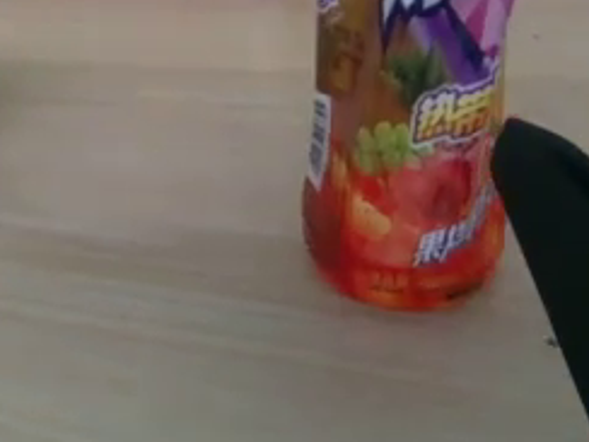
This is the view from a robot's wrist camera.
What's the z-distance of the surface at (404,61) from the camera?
~21.7 cm.

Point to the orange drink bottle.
(416,37)

